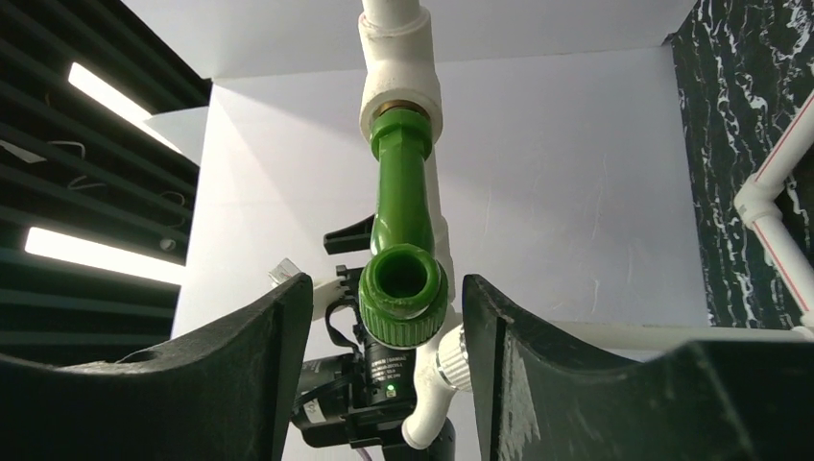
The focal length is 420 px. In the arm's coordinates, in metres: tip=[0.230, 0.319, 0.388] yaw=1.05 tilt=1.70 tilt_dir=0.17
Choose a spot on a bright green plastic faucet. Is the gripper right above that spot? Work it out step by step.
Bright green plastic faucet: pixel (402, 283)
Spot straight below the gripper: right of the image
Gap right in the image ~ -0.013 m
Gap up in the image ~ -0.002 m
Image right, in the arm's axes = (cos(yaw), sin(yaw)) = (cos(1.05), sin(1.05)) = (0.498, 0.867)
Image up, in the arm's axes = (-sin(yaw), cos(yaw)) = (-0.867, 0.498)
Move = gap right * image right + gap up * image up = -0.013 * (0.498, 0.867) + (-0.002) * (-0.867, 0.498) = (-0.005, -0.012) m
New position = tip + move = (0.230, 0.319) + (-0.005, -0.012) = (0.225, 0.307) m
Distance to move = sqrt((-0.005)**2 + (-0.012)**2) = 0.013 m
Lined up (within 0.02 m)? 0.013 < 0.02, so yes
